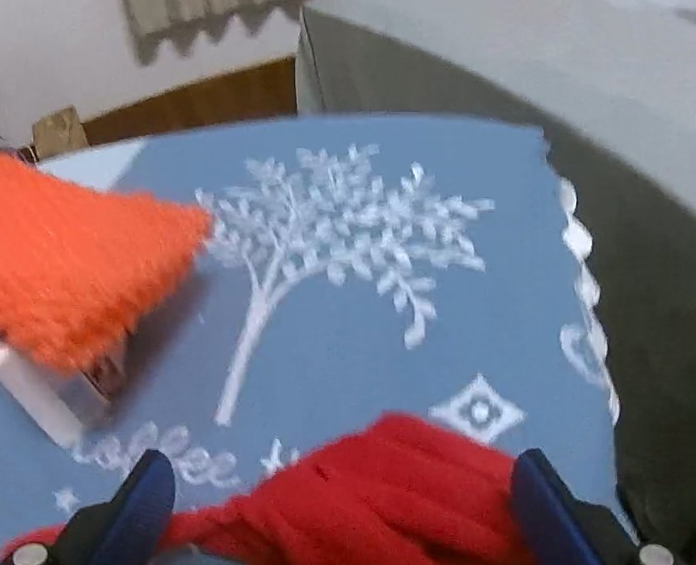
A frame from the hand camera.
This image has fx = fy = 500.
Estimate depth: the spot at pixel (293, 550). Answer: 10.8 cm
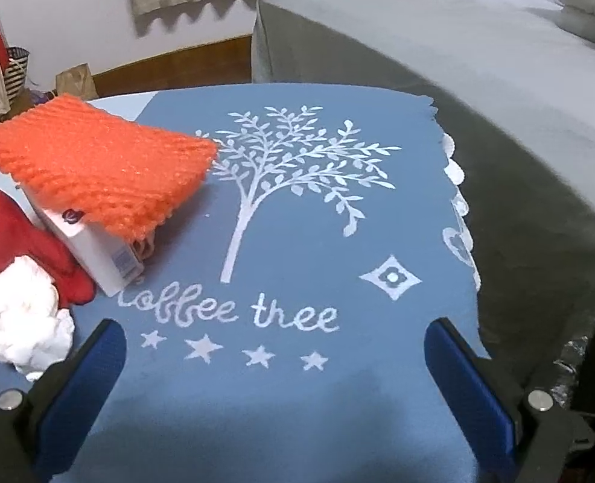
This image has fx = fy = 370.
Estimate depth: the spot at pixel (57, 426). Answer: 6.4 cm
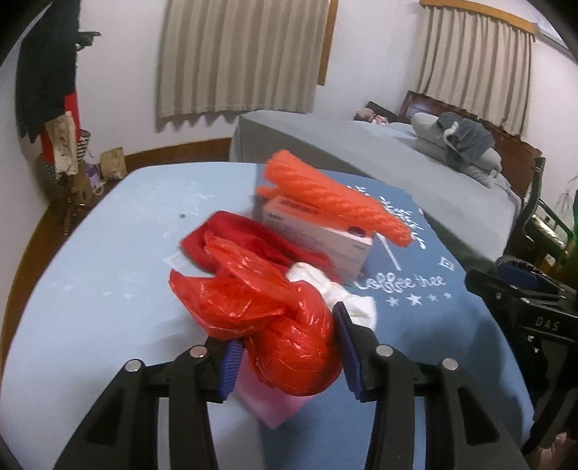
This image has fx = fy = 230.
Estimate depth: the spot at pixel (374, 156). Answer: 86.1 cm
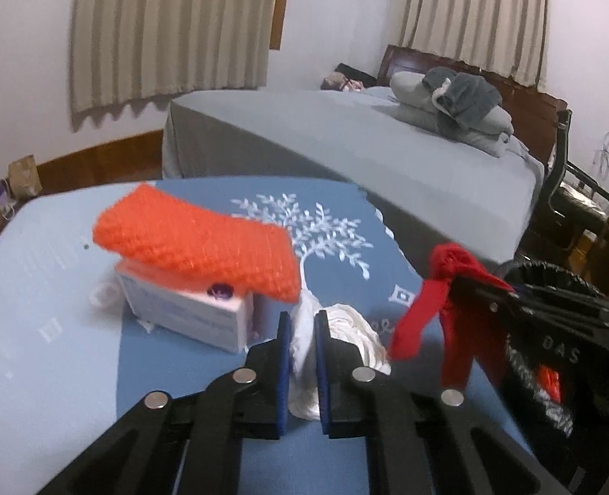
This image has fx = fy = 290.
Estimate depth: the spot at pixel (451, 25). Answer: 168.2 cm
